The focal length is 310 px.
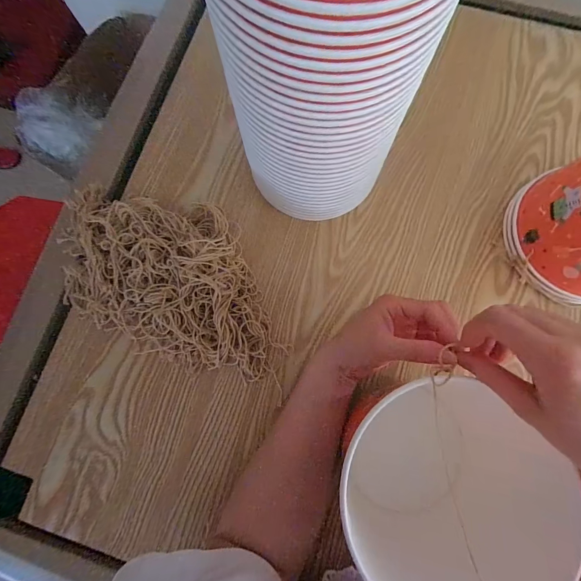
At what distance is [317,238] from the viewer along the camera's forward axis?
38.2cm

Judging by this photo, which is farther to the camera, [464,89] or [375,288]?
[464,89]

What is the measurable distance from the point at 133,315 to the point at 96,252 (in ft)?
0.26

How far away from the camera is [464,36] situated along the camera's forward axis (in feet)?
1.46

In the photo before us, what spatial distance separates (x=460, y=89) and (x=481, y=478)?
483 mm

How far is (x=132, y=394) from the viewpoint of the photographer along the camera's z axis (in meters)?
0.35

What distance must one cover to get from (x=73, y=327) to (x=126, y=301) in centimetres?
8.2

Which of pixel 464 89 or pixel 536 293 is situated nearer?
pixel 536 293

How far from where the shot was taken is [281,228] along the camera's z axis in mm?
386

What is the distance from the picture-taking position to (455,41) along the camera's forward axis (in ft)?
1.45

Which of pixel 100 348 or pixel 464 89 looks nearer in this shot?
pixel 100 348

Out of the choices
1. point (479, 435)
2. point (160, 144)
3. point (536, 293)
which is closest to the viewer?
point (479, 435)

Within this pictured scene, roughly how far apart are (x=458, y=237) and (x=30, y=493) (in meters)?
0.56

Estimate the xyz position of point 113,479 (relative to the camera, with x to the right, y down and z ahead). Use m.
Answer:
(-0.193, 0.207, 0.339)

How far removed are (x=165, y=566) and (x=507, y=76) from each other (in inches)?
26.09

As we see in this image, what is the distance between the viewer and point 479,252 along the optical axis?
373 mm

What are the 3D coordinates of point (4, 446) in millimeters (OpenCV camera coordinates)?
(-318, 173, 346)

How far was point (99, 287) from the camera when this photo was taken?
0.34 metres

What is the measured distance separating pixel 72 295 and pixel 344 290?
0.32 m

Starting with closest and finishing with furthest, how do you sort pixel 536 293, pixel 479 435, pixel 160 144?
pixel 479 435
pixel 536 293
pixel 160 144

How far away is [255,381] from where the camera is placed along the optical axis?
1.143 ft

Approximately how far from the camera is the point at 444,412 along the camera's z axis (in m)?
0.35

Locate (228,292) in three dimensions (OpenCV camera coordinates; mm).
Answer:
(-66, 2, 329)
